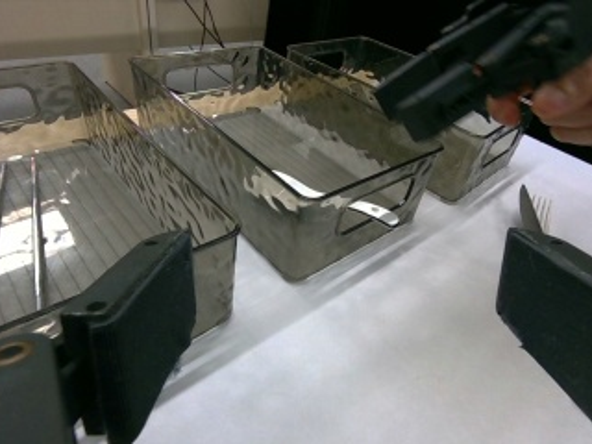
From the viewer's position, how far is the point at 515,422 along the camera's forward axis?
226 millimetres

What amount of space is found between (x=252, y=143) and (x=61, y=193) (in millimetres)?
188

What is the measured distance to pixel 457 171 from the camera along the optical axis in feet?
1.24

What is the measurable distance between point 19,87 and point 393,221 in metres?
0.32

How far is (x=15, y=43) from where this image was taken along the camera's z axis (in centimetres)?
109.1

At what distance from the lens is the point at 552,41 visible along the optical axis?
16.7cm

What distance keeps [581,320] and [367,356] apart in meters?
0.19

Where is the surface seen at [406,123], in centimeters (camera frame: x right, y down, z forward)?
(5.7, -5.1, 20.4)

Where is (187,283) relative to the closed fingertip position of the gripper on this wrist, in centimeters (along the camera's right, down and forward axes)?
(-4.0, 0.7, -1.9)

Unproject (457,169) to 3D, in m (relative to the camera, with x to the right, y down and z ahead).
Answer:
(0.156, -0.051, 0.379)

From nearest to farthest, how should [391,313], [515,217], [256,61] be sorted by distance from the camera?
[391,313]
[515,217]
[256,61]

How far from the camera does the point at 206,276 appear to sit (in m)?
0.22

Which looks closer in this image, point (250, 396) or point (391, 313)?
point (250, 396)

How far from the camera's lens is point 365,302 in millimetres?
285

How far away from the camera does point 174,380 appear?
22.6 cm

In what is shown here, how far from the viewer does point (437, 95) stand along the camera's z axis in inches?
7.63

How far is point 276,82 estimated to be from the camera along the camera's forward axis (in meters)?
0.47

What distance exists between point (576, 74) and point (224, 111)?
0.37 meters

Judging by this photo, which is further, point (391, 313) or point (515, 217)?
point (515, 217)

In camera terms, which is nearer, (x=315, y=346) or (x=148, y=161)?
(x=315, y=346)

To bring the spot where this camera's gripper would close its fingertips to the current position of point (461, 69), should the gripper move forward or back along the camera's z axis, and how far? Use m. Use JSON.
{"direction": "forward", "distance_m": 0.078}

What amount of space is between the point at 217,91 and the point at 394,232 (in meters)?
0.26

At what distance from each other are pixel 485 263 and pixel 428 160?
0.343ft

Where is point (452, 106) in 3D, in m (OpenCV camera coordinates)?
(0.078, -0.058, 0.196)

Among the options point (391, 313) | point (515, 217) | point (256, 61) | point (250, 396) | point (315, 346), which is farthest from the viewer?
point (256, 61)

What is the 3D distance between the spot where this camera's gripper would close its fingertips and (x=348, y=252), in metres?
0.20

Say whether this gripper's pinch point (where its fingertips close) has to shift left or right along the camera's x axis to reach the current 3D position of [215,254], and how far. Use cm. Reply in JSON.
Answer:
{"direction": "left", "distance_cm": 5.7}
